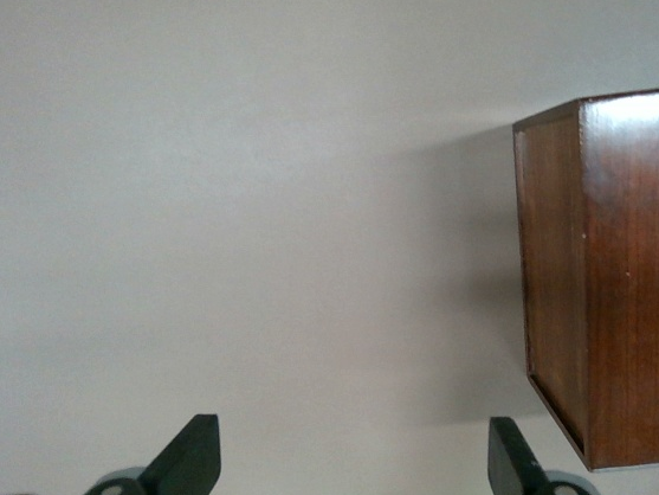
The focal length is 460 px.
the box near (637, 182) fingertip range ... 13 inches.
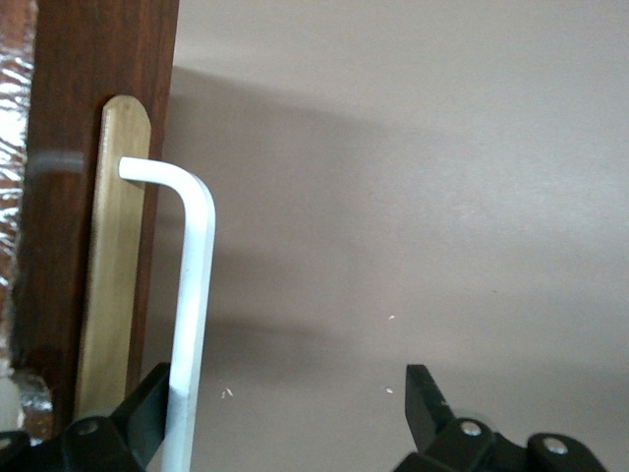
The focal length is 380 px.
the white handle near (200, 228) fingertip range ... 3 inches.
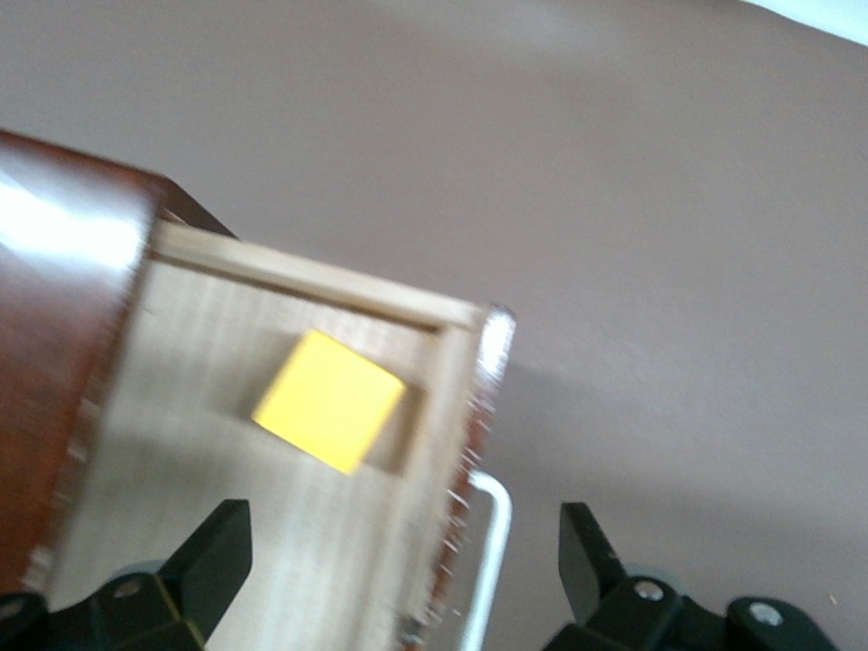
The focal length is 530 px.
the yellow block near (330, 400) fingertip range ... 3 inches.
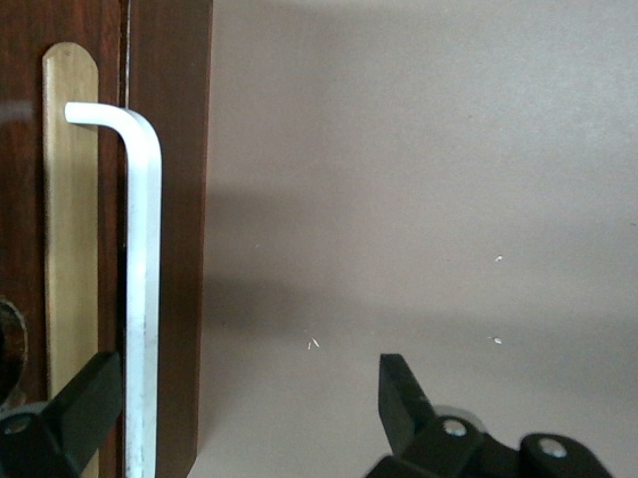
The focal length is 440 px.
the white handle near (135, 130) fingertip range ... 4 inches.
